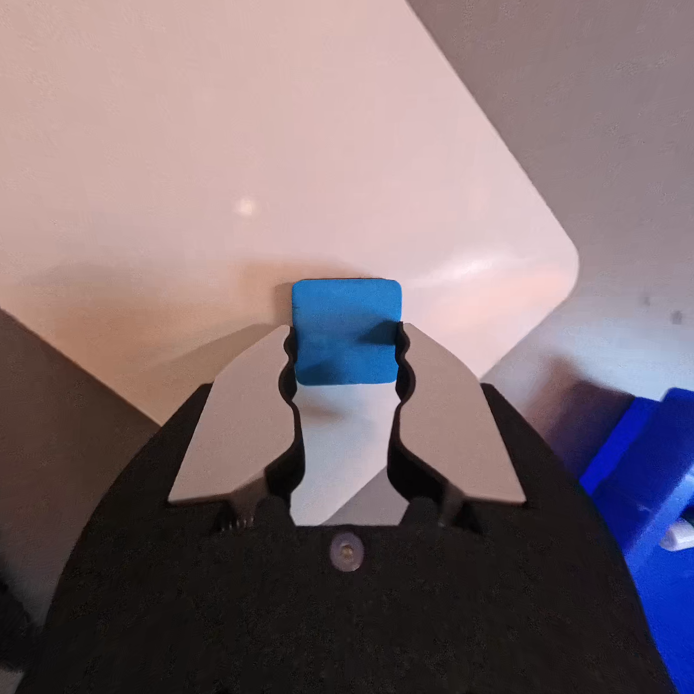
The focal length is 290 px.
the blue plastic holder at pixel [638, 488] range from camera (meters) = 0.149
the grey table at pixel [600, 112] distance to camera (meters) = 0.150
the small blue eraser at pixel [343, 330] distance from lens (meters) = 0.134
